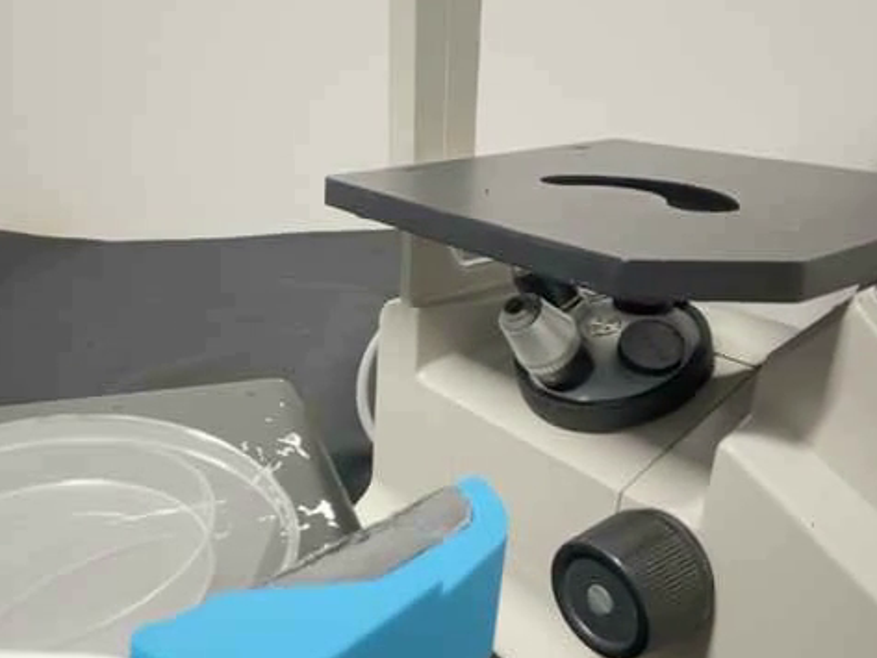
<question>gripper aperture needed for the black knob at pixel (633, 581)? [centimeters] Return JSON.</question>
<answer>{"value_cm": 4.9}</answer>
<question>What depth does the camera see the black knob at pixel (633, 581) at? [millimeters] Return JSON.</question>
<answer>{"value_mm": 246}</answer>
